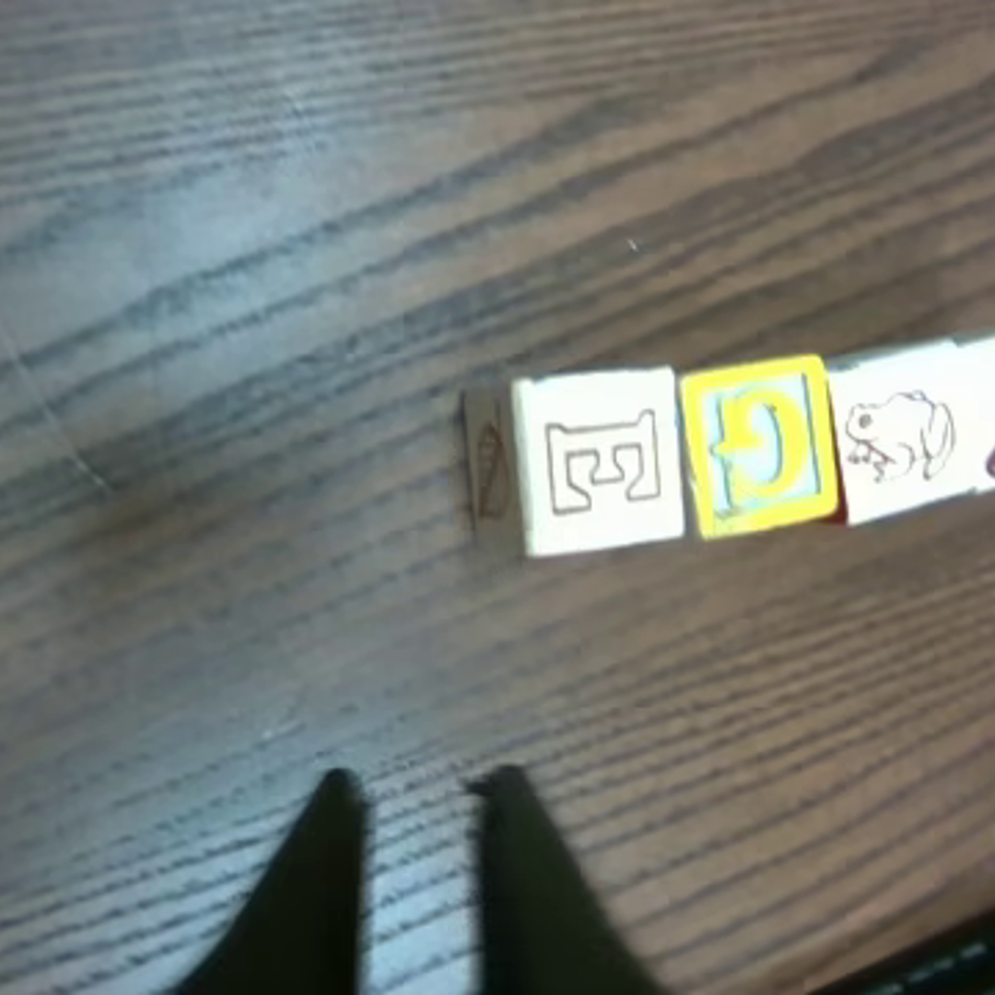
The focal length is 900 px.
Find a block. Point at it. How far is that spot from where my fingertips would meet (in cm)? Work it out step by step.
Where the fingertips would meet: at (396, 816), depth ≈ 9.5 cm
Block: at (755, 413), depth ≈ 15.8 cm
Ahead = object depth - fingertip depth = 15.8 - 9.5 = 6.3 cm
Right of the fingertips ≈ 6.3 cm
Down from the fingertips ≈ -4.9 cm
Total distance = √(ahead² + right² + down²) = √(6.3² + 6.3² + (-4.9)²) = 10.2 cm
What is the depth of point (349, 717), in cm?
17.5
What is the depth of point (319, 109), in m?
0.17
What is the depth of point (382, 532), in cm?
17.4
